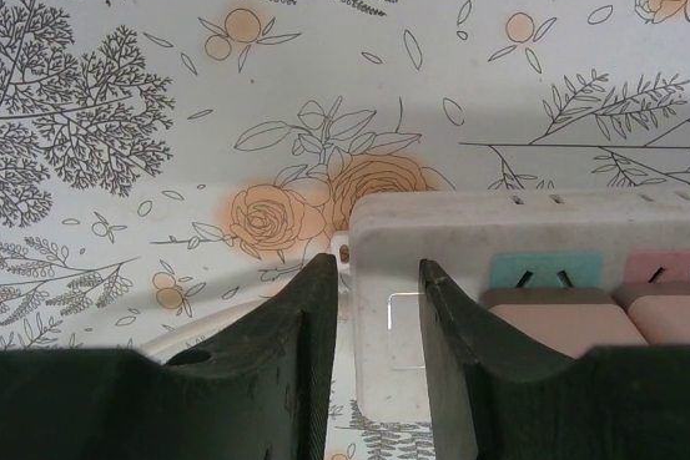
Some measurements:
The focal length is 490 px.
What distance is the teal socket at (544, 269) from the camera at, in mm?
The teal socket at (544, 269) sits about 151 millimetres away.
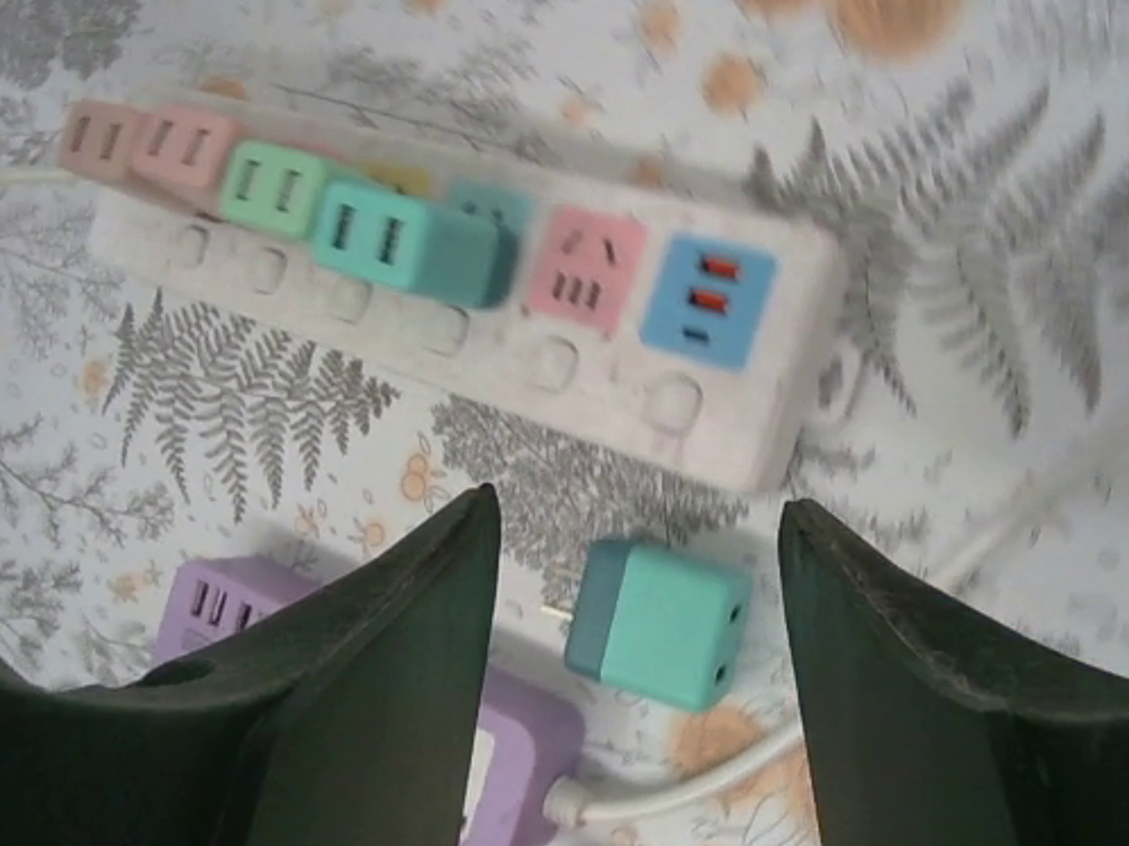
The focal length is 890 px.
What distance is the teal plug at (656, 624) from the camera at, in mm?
The teal plug at (656, 624) sits about 252 millimetres away.
